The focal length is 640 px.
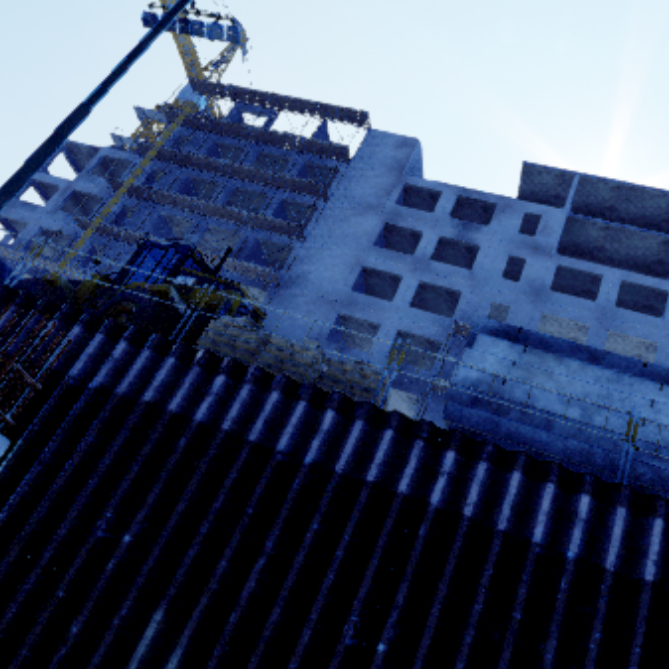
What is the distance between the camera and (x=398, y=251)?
46953 millimetres

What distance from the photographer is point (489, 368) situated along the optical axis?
35.8 ft

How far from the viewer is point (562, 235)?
44.2 metres

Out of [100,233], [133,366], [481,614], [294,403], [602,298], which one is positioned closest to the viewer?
[481,614]

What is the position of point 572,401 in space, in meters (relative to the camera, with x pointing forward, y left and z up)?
(10.35, -4.01, -1.13)

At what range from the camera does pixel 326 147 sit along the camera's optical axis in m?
47.3

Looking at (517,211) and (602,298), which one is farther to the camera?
(517,211)

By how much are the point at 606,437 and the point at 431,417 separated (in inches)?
1019

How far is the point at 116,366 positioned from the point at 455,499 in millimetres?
6175

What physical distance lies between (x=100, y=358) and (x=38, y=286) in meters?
6.59

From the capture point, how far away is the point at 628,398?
10244mm

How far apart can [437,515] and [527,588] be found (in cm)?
154

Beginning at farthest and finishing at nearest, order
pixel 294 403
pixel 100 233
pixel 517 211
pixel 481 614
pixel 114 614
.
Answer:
pixel 100 233 → pixel 517 211 → pixel 294 403 → pixel 114 614 → pixel 481 614

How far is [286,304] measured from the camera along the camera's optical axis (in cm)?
4139

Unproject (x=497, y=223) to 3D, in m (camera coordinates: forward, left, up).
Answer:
(42.76, -11.23, 7.58)

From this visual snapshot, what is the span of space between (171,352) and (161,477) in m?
2.30

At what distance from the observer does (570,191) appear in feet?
143

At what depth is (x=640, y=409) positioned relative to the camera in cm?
1010

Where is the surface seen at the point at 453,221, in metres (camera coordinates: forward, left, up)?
(43.36, -8.34, 7.78)

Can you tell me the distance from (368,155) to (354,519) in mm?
42132

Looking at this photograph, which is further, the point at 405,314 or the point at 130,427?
the point at 405,314

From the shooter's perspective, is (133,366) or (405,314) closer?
(133,366)

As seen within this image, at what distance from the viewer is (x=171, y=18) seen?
60.9ft
